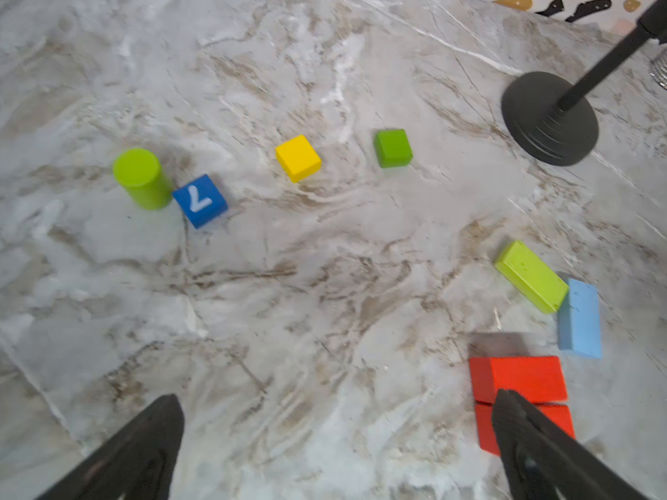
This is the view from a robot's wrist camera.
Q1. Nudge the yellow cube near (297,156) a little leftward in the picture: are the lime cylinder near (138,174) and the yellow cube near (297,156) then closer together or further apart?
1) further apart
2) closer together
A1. 2

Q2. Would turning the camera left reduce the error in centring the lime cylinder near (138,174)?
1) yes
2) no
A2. 1

